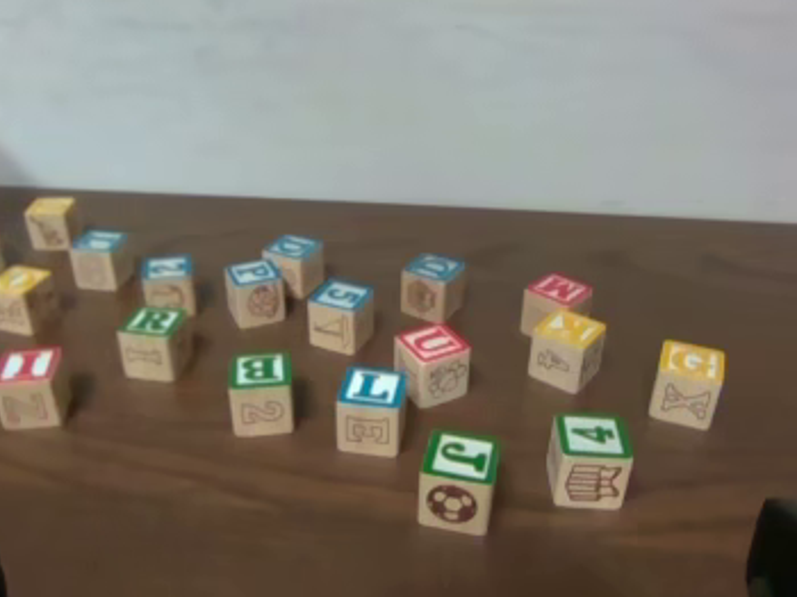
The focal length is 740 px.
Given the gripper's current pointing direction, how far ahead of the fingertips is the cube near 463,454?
Around 0.191 metres forward.

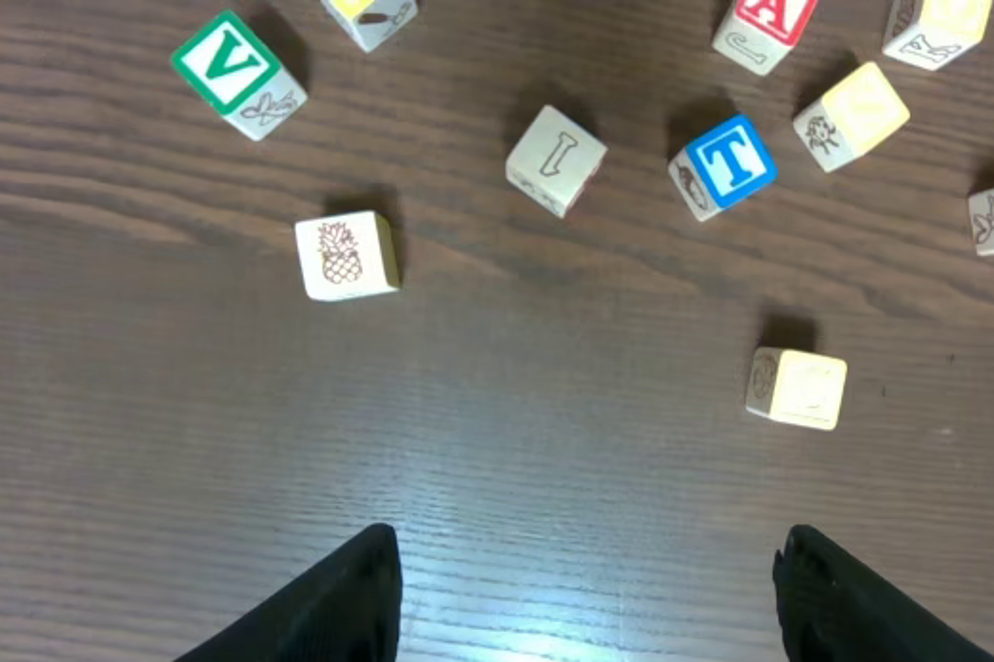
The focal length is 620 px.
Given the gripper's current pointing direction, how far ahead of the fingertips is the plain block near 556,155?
Around 0.182 metres forward.

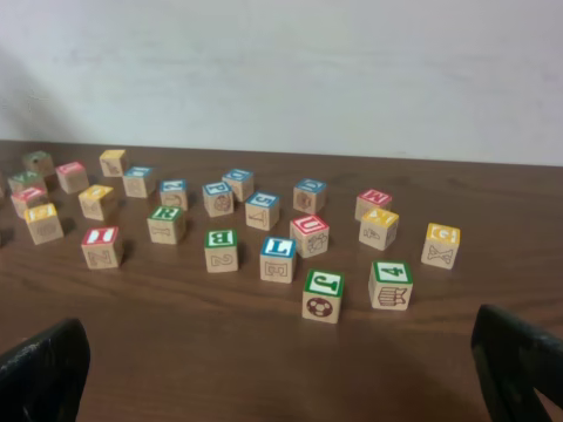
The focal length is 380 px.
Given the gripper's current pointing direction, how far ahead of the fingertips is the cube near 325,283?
Around 0.190 metres forward.

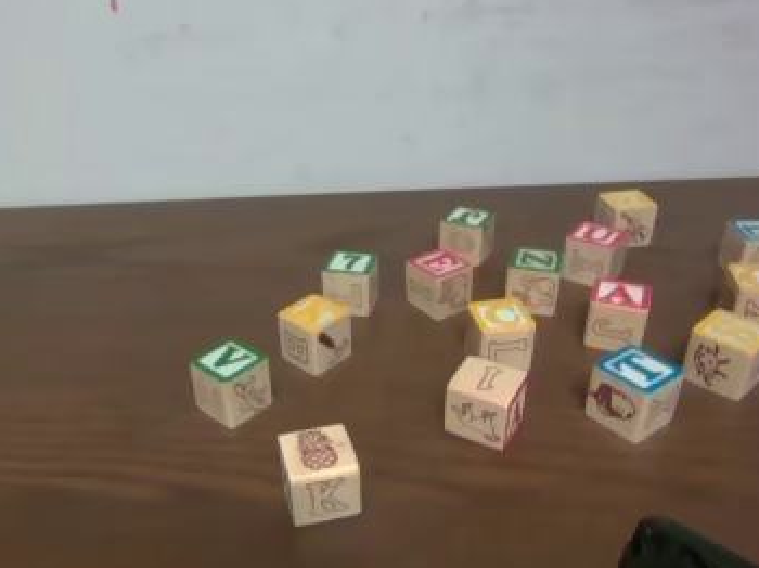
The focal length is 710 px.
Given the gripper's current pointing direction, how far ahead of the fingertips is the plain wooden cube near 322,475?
Around 0.161 metres forward.

